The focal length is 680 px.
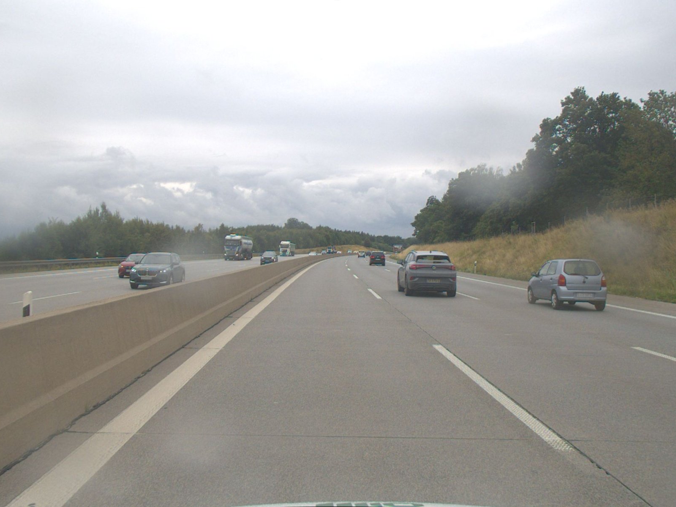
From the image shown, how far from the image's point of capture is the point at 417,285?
23.0 m

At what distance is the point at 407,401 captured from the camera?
23.2 feet

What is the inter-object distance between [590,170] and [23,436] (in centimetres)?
7879

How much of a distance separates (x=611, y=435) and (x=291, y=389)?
3.30 meters

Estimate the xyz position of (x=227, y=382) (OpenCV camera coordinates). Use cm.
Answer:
(-129, 144, 797)

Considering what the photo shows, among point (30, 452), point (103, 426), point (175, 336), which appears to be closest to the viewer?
point (30, 452)

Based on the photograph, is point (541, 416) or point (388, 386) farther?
point (388, 386)

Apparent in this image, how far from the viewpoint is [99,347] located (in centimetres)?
700

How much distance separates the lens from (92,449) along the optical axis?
522 centimetres

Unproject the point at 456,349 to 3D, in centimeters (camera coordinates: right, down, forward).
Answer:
(193, 148, 1112)

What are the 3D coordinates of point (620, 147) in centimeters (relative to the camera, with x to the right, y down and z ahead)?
(3071, -1101, 7438)

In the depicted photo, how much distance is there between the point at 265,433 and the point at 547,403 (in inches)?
124

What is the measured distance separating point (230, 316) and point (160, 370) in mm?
7196

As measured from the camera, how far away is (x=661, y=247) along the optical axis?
37.9 m

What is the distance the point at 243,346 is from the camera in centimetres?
1096

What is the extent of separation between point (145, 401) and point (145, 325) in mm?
2065

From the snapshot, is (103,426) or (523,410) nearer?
(103,426)

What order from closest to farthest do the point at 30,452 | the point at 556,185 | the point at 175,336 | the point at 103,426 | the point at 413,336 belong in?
the point at 30,452
the point at 103,426
the point at 175,336
the point at 413,336
the point at 556,185

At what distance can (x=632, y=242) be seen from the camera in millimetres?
42378

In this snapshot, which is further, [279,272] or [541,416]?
[279,272]

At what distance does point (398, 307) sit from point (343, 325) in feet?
17.2

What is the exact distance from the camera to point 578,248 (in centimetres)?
5077

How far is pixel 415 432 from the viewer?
19.1 ft
